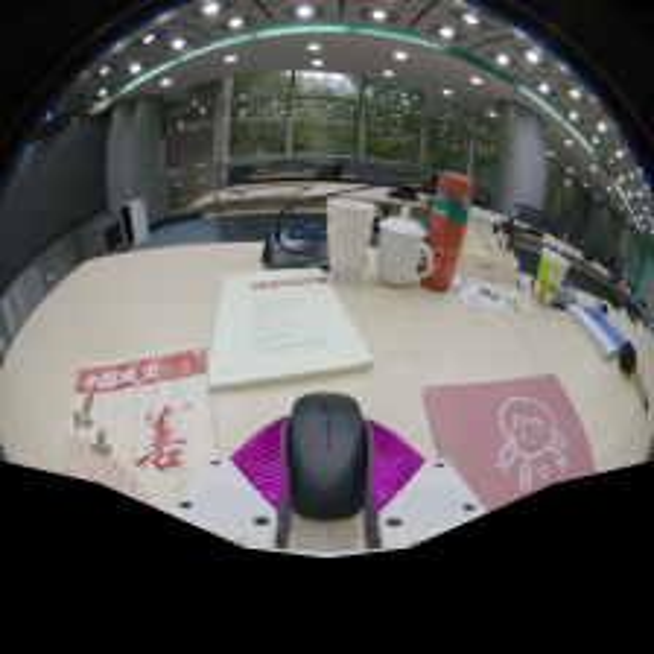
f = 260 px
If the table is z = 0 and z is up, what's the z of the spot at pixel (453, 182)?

It's 20.8 centimetres up.

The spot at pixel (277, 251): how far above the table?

Its height is 2.9 centimetres.

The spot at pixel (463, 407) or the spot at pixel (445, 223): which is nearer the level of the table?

The spot at pixel (463, 407) is lower.

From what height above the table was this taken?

It's 21.1 centimetres up.

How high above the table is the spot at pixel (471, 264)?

Its height is 3.2 centimetres.

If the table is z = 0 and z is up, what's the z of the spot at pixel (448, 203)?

It's 16.9 centimetres up.

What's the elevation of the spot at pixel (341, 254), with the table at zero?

Its height is 5.9 centimetres.

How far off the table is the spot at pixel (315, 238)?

Its height is 4.6 centimetres.

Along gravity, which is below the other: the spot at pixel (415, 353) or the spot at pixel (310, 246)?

It's the spot at pixel (415, 353).

